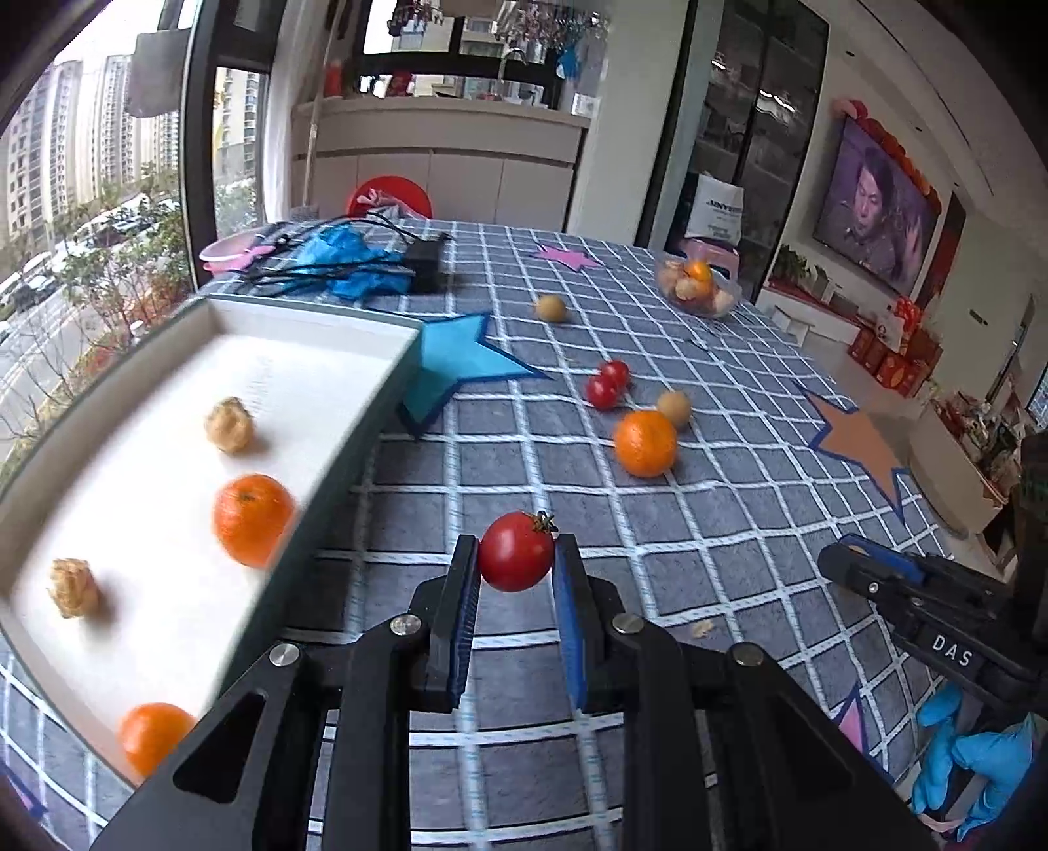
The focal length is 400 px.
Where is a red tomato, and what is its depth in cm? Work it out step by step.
Location: (516, 552)
Edge pixels: (518, 510), (518, 592)
Span in pixels = 592 − 510 = 82 px
True span ≈ 2.4 cm
Distance from the camera = focal length × true span / span in pixels = 400 × 2.4 / 82 = 11.7 cm
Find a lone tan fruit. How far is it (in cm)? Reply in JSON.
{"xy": [551, 308], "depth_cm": 33.7}
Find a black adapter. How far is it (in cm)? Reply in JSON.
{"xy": [423, 269], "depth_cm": 34.0}
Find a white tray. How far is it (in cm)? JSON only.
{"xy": [354, 459], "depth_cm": 18.1}
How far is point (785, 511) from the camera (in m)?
0.219
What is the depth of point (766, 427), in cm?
28.5
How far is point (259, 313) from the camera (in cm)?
25.2
